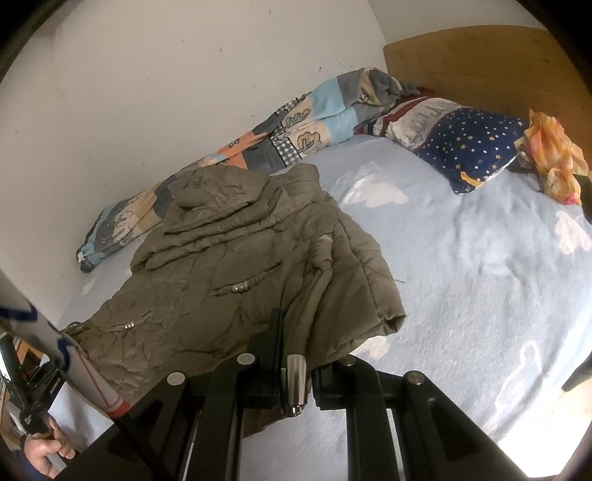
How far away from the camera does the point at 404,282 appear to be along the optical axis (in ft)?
0.804

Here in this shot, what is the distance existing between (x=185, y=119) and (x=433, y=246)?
129.6 cm

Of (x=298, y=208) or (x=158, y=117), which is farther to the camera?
(x=158, y=117)

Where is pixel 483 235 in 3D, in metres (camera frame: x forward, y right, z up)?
(0.239, 0.274, 0.027)

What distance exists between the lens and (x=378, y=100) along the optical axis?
626 millimetres

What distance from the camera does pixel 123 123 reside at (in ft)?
2.977

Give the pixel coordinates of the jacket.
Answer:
[229,266]

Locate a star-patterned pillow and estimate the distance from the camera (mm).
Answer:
(463, 144), 352 mm

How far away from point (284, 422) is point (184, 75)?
1.420m

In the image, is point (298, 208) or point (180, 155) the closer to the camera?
point (298, 208)

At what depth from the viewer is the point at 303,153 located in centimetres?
72.6

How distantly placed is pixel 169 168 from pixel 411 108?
127.5 centimetres

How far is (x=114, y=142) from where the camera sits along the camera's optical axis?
37.98 inches

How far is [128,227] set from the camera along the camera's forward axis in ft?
2.645

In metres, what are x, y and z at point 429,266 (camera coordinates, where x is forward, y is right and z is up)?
(0.246, 0.171, -0.015)

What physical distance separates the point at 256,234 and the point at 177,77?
1.158 m

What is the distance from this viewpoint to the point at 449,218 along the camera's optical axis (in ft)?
0.963

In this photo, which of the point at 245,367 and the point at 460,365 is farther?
the point at 460,365

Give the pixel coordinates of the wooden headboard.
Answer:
(500, 67)

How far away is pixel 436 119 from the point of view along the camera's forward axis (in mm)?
465
